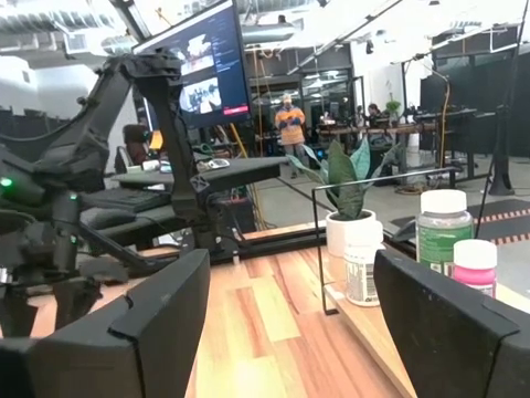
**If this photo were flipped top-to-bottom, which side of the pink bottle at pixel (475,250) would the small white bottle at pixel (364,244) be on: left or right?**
Left.

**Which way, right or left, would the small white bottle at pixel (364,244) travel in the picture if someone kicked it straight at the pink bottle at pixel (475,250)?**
Right.

